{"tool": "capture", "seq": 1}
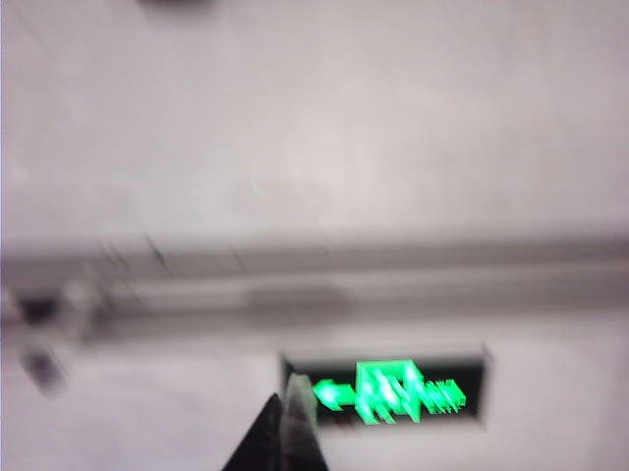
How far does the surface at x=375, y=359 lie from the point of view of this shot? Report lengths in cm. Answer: Roughly 41.3 cm from the viewpoint.
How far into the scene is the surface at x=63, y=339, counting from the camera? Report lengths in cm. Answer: The camera is 37.6 cm from the surface at x=63, y=339.
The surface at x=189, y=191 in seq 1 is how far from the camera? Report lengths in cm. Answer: Roughly 34.8 cm from the viewpoint.
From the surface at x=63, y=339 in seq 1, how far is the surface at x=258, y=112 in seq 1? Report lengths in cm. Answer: Straight line: 25.0 cm.
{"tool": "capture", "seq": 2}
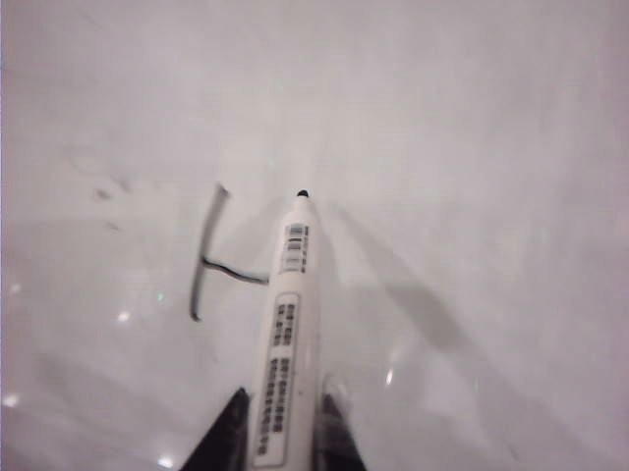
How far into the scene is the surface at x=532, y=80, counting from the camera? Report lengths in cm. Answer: Depth: 16.4 cm.
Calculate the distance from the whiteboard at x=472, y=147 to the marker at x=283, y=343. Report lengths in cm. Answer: roughly 11.6 cm
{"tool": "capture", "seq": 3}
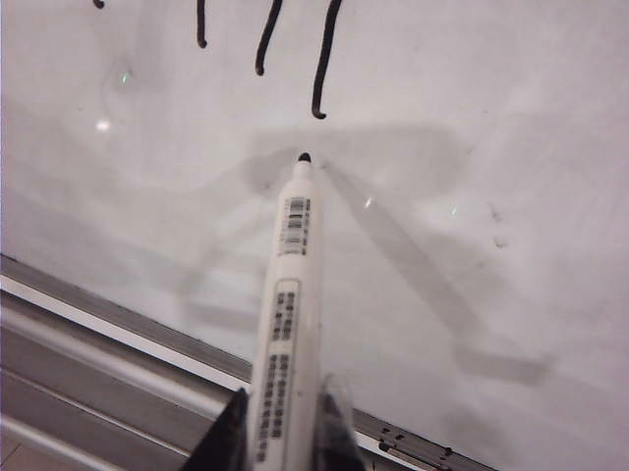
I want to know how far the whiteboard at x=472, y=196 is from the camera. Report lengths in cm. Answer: 17.2 cm.
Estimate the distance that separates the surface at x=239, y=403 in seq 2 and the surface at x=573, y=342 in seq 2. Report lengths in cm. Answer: About 15.8 cm.
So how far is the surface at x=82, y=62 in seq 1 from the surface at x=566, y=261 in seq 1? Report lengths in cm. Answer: The distance is about 42.2 cm.
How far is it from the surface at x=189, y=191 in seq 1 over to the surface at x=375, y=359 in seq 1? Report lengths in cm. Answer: Close to 22.4 cm.
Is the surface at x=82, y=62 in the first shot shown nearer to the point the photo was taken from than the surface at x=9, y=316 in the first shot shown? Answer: Yes
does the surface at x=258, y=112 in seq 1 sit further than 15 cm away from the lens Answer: Yes
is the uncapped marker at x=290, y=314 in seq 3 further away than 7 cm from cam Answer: Yes
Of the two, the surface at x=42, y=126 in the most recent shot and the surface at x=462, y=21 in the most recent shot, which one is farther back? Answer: Probably the surface at x=42, y=126 in the most recent shot.
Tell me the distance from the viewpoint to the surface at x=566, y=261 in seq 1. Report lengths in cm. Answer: Estimated at 40.7 cm.
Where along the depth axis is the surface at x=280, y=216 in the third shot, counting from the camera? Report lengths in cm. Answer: 14.2 cm from the camera.
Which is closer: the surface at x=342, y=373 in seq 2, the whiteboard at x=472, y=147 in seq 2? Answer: That would be the whiteboard at x=472, y=147 in seq 2.
